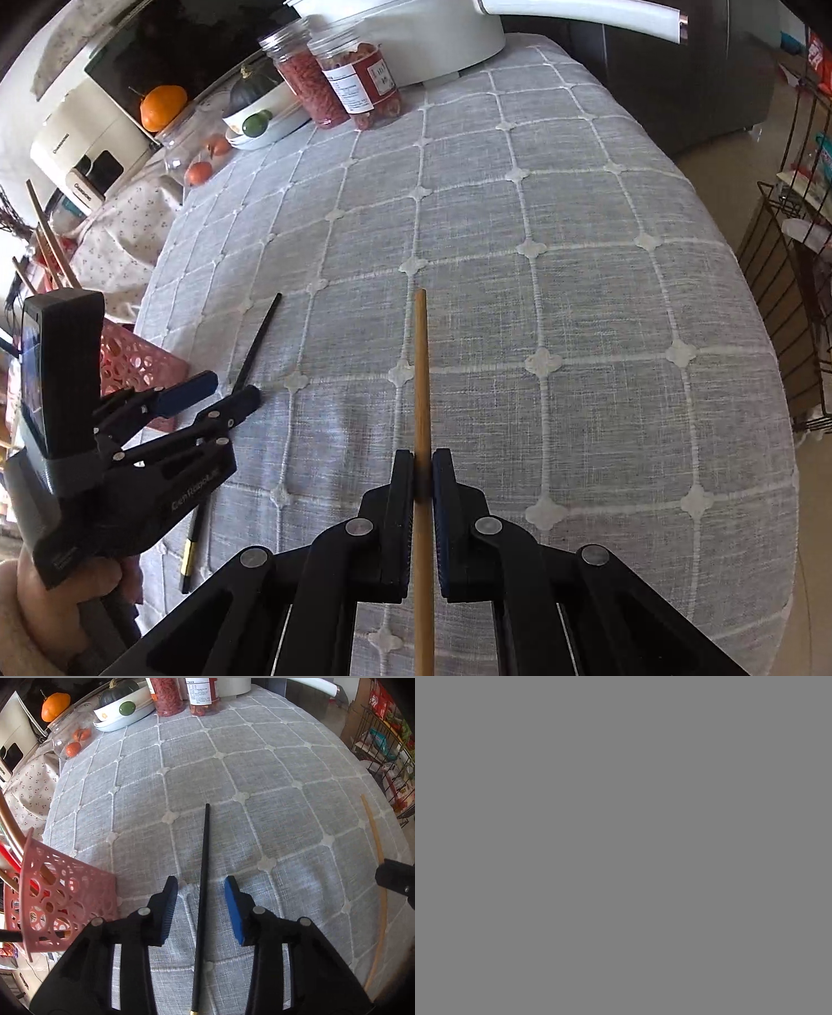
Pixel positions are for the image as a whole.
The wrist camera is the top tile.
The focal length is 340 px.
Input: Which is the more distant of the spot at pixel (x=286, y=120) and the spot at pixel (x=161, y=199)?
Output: The spot at pixel (x=161, y=199) is further.
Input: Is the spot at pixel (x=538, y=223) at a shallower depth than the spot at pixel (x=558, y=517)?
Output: No.
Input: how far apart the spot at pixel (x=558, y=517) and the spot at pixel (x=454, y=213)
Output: 186 mm or so.
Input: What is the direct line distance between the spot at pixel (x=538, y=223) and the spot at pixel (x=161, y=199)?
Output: It's about 658 mm.
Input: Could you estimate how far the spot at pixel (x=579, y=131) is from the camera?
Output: Its depth is about 212 mm.
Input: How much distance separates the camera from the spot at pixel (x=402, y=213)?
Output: 232 mm.
